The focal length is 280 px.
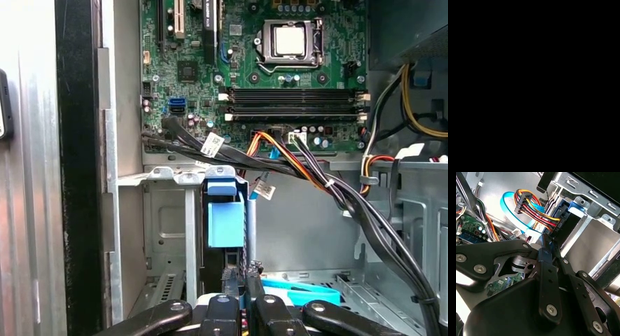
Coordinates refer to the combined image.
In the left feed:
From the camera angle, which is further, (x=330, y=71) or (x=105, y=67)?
(x=330, y=71)

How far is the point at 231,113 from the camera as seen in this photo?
0.929 ft

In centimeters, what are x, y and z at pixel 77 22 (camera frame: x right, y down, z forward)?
(-7.3, -7.4, 13.6)

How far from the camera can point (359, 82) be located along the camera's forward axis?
303mm

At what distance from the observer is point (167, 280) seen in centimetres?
29.2

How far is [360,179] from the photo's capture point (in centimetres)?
29.4

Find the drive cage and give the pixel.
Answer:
(168,231)

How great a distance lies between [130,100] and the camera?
25.9 centimetres

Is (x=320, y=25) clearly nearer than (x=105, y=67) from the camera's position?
No

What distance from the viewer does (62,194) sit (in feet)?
0.456

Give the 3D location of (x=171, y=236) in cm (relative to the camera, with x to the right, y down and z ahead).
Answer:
(-5.9, 7.4, 31.3)

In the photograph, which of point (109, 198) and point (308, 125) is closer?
point (109, 198)

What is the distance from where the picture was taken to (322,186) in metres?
0.252

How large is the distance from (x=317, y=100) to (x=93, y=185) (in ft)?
0.788

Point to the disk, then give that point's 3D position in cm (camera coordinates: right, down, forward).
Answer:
(224, 217), at (0.0, 2.7, 16.1)

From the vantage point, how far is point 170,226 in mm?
313

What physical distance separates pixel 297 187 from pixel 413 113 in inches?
6.23

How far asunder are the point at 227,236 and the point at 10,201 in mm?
281

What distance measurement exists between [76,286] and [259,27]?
0.288 metres
